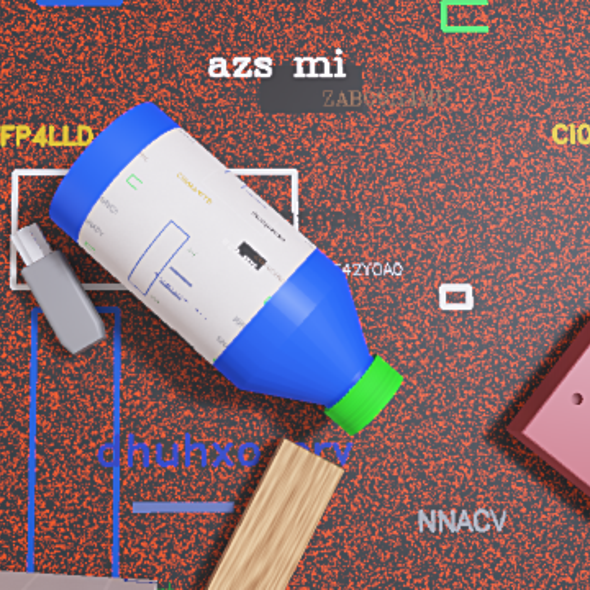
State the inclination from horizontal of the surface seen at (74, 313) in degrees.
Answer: 0
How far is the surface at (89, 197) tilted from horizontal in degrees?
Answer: 31
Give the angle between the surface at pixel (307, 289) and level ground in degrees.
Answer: 24
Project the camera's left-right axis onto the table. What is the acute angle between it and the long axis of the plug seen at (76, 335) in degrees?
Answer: 59
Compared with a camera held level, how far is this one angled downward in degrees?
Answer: 83
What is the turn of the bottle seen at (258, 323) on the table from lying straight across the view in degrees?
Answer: 41
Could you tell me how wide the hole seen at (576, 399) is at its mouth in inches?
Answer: 0.2
